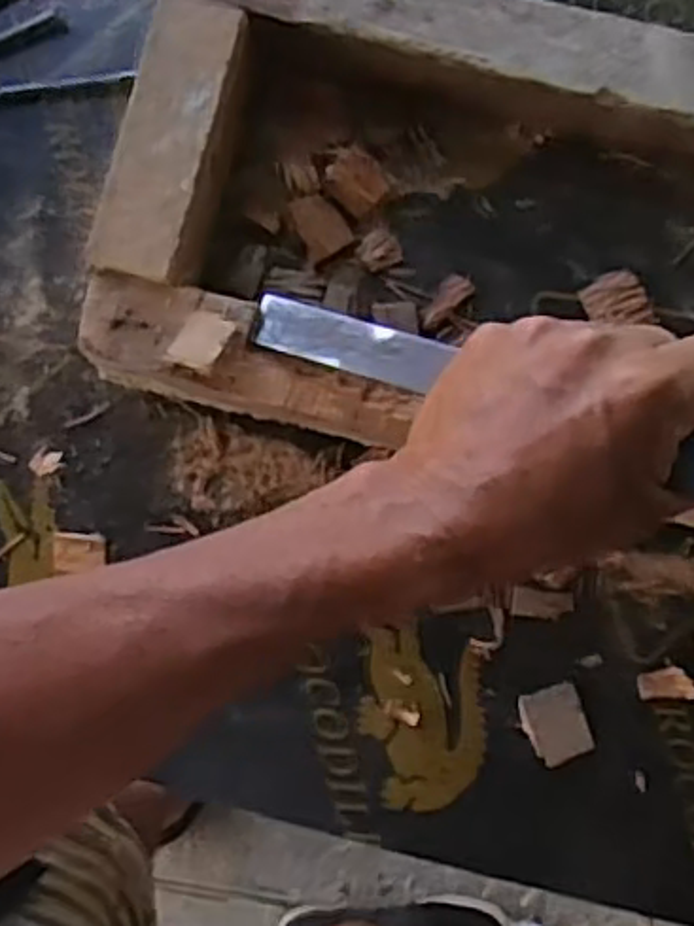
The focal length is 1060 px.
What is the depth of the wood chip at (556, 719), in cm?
47.0
